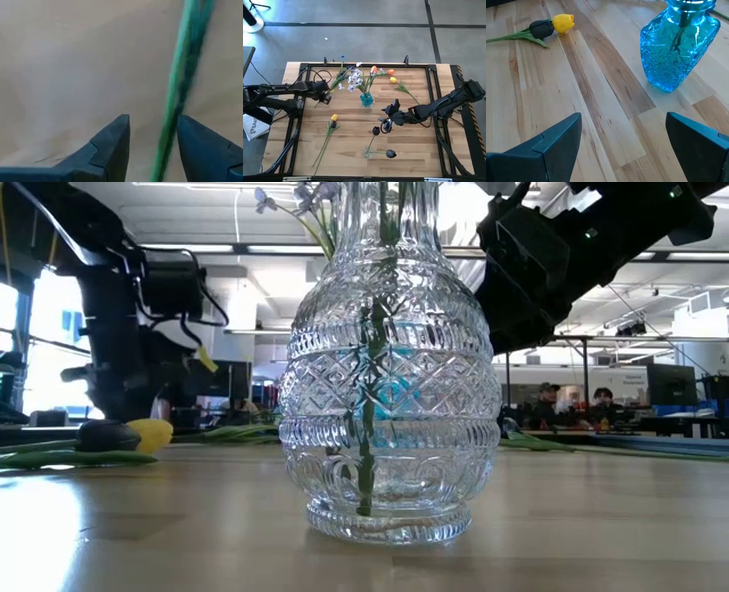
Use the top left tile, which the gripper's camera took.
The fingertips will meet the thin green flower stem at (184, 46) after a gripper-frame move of 2 cm right, 4 cm up and 3 cm forward.
